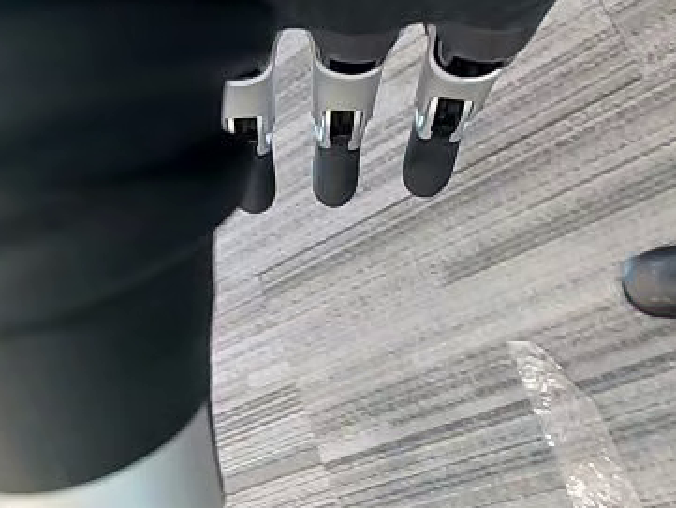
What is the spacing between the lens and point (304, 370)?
2.250ft

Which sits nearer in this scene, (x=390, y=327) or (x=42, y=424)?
(x=42, y=424)

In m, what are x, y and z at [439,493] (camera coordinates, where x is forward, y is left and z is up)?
(0.621, -0.107, -0.258)

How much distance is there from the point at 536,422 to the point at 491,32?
1.767 feet

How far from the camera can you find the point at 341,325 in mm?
666

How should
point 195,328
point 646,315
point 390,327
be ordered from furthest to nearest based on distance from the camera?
point 390,327
point 646,315
point 195,328

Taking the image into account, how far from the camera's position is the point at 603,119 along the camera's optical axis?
56.2 cm

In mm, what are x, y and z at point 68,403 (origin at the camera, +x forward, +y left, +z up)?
(54, 27, -15)

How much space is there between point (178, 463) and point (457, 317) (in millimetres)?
569

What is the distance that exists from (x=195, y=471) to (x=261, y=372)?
2.164 feet

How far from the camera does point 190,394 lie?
6.5cm

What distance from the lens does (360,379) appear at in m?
0.66

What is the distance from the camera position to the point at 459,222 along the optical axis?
61.3cm

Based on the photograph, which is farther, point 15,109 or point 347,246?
point 347,246

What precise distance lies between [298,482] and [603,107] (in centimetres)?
53.1

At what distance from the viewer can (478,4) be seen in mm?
95

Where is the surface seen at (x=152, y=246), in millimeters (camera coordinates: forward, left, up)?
(55, 18, 1)

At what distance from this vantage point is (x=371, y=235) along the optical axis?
2.141ft

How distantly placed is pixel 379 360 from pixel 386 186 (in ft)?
0.65

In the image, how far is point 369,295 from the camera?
0.65 meters

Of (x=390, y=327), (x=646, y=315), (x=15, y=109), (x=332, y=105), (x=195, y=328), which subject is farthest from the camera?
(x=390, y=327)

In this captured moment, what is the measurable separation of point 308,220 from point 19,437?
634mm

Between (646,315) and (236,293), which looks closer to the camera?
(646,315)
